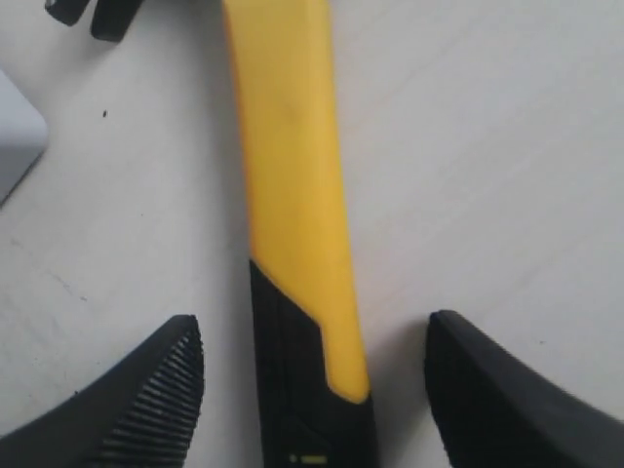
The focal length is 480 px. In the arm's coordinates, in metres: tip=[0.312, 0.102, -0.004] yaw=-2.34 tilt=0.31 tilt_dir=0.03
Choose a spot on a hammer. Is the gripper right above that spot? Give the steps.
Hammer: at (292, 195)
Where the gripper would land: (316, 350)
Gap right in the image ≈ -0.006 m
Gap up in the image ≈ 0.039 m
Image right, in the arm's axes = (cos(yaw), sin(yaw)) = (cos(-2.34), sin(-2.34)) = (-0.696, -0.718)
Image up, in the arm's axes = (-sin(yaw), cos(yaw)) = (0.718, -0.696)
Move = gap right · image right + gap up · image up = -0.006 · (-0.696, -0.718) + 0.039 · (0.718, -0.696) = (0.032, -0.023) m
Goal = tip + move = (0.312, 0.102) + (0.032, -0.023) = (0.344, 0.079) m
Length of the move = √(0.032² + (-0.023)²) = 0.039 m
Lined up (within 0.02 m)? 0.039 ≥ 0.02, so no
